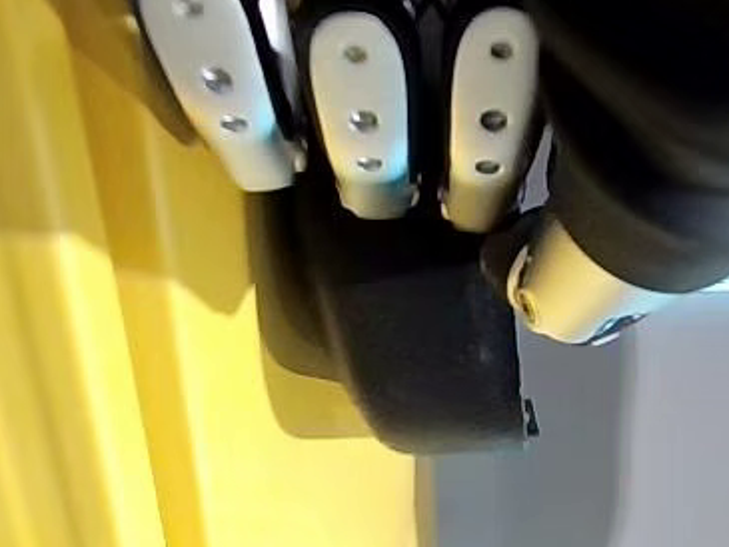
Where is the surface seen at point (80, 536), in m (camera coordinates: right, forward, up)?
(-0.043, 0.099, -0.041)

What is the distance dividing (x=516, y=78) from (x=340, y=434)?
144mm

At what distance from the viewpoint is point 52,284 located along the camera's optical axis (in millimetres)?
90

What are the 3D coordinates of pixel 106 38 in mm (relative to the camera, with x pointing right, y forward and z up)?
(-36, 94, 33)

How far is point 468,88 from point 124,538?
88 millimetres

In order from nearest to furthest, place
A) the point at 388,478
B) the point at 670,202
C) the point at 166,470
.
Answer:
the point at 670,202 → the point at 166,470 → the point at 388,478

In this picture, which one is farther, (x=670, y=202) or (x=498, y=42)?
(x=498, y=42)

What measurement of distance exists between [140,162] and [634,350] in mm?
763

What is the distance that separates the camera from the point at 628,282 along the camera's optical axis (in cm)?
7.1

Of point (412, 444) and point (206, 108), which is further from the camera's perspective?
point (412, 444)

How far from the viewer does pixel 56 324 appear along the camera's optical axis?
91 mm

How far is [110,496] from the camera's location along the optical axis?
0.10m

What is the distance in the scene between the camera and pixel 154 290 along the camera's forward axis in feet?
0.36

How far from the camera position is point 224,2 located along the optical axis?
0.08 m

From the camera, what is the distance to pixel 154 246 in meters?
0.11

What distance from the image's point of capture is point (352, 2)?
8.2 cm

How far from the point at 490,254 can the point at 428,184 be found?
0.074ft

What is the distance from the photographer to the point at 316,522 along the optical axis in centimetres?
18.5

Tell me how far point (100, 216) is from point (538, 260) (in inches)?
2.57

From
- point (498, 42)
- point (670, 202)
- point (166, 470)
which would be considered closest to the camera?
point (670, 202)

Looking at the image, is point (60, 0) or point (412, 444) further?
point (412, 444)

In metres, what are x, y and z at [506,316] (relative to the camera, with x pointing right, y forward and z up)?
(0.030, 0.126, -0.009)

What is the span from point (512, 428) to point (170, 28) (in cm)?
10.6
